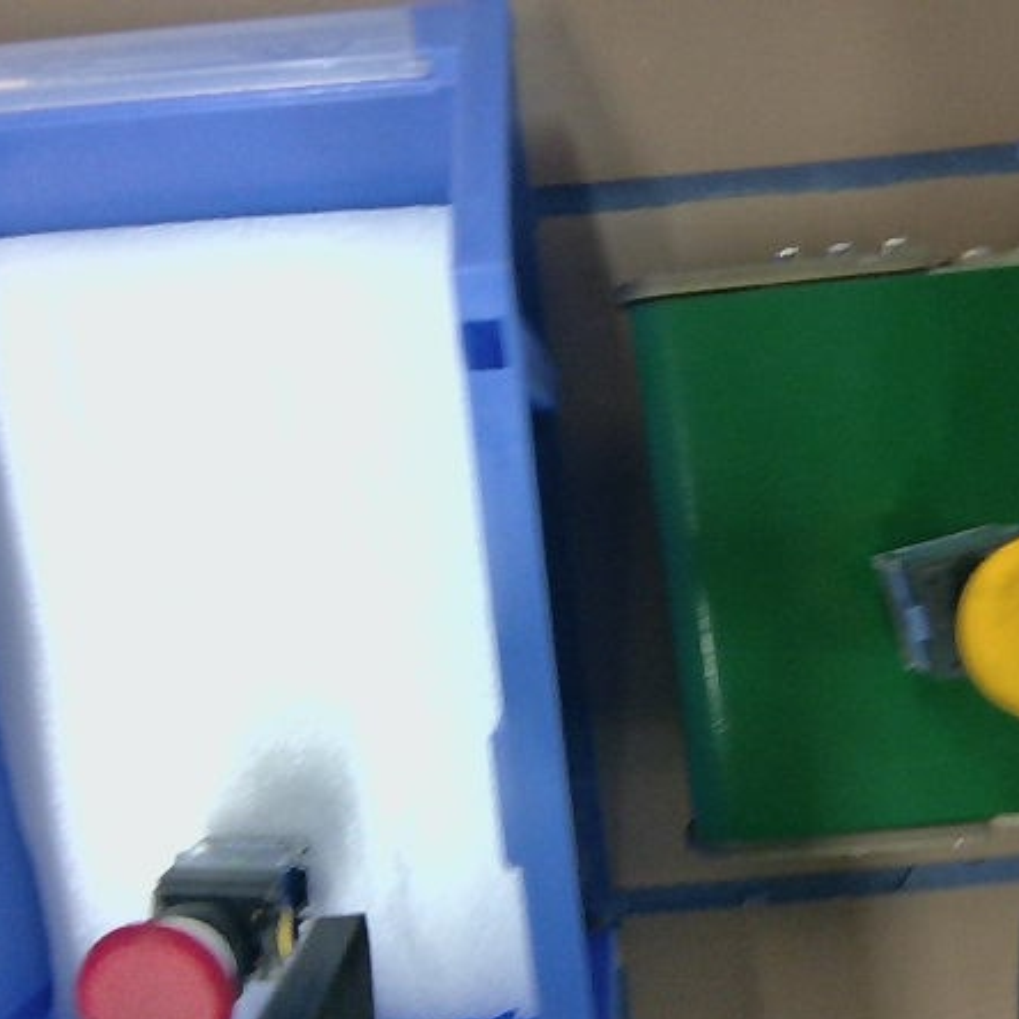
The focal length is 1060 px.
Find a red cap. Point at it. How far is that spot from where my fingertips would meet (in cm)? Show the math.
Where the fingertips would meet: pixel (687, 936), depth ≈ 16.0 cm
Red cap: pixel (157, 997), depth ≈ 26.0 cm
Ahead = object depth - fingertip depth = 26.0 - 16.0 = 10.0 cm
Right of the fingertips ≈ -12.2 cm
Down from the fingertips ≈ 5.1 cm
Total distance = sqrt(ahead^2 + right^2 + down^2) = sqrt(10.0^2 + (-12.2)^2 + 5.1^2) = 16.6 cm
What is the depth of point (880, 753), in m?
0.287
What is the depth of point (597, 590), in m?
0.357
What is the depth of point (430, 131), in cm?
29.2
